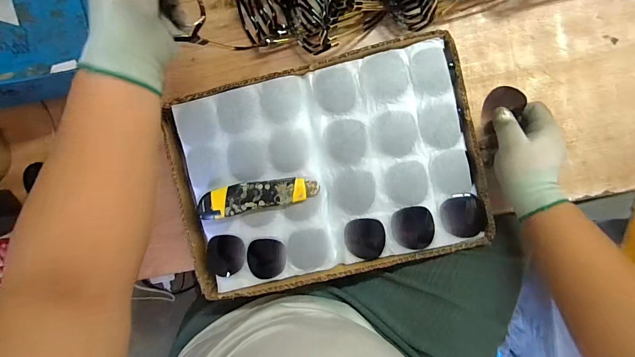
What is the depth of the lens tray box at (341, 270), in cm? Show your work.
Edge pixels: (178, 202), (477, 133)
Physical size across the line of sight ≈ 42.2 cm
Size in pixels = √((477 - 178)² + (202 - 133)²) = 307 px
Focal length ≈ 340 px
Distance = focal length × physical size / size in pixels = 340 × 42.2 / 307 = 46.7 cm
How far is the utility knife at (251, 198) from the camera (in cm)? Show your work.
Edge pixels: (196, 208), (318, 183)
Physical size across the line of sight ≈ 16.4 cm
Size in pixels = √((318 - 196)² + (208 - 183)²) = 125 px
Distance = focal length × physical size / size in pixels = 340 × 16.4 / 125 = 44.6 cm
